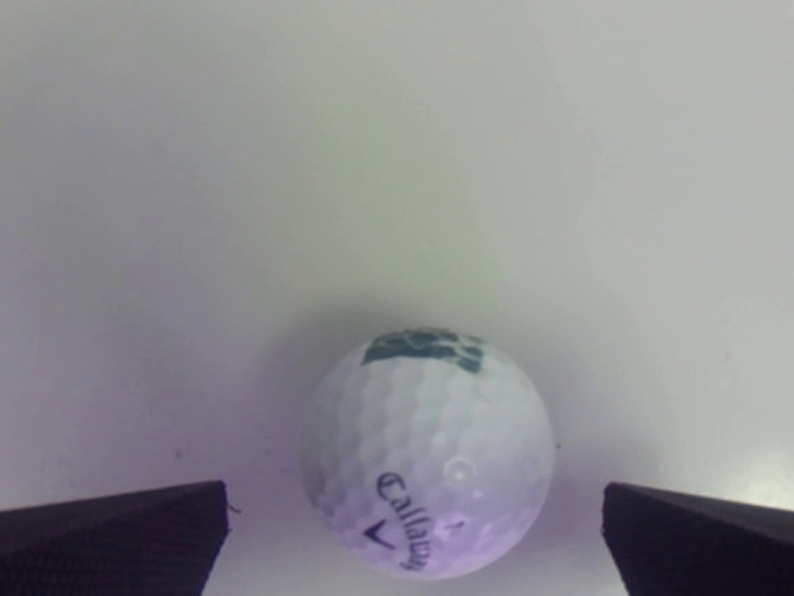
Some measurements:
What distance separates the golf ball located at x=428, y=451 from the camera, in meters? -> I'd estimate 0.088 meters.
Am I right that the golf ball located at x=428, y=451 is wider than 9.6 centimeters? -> No.
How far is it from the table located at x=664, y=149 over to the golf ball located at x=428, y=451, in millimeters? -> 90 millimeters or so.
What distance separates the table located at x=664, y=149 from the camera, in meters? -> Roughly 0.131 meters.
